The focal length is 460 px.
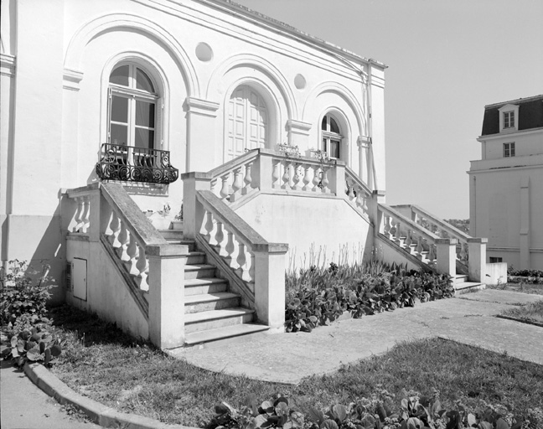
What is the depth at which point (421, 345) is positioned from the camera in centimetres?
628

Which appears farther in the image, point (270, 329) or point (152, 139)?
point (152, 139)

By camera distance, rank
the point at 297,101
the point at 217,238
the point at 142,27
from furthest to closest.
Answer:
the point at 297,101, the point at 142,27, the point at 217,238

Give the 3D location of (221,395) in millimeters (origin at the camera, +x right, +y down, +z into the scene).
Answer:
(-491, 1778, 4492)

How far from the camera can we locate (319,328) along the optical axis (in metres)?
7.58

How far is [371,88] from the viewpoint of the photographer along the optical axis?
654 inches

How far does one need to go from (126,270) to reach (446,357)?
184 inches

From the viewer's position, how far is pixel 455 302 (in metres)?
10.0

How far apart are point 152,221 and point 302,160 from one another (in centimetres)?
371

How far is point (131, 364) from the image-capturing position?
5.49 metres

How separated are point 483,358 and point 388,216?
6.92m

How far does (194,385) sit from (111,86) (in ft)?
26.1

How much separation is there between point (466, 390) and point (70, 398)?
3.95 metres

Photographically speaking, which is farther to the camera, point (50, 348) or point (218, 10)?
point (218, 10)

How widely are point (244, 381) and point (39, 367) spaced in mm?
2432

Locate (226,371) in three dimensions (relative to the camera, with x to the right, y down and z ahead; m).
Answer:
(-0.51, 1.80, 5.23)

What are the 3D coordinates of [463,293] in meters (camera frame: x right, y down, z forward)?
(4.68, 1.93, 11.09)

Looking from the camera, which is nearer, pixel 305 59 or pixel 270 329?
pixel 270 329

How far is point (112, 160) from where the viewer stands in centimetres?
1010

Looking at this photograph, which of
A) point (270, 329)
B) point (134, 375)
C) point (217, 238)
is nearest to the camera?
point (134, 375)

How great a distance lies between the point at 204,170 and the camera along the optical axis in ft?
38.2

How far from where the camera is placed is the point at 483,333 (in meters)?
7.12

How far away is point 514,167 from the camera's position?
100 feet
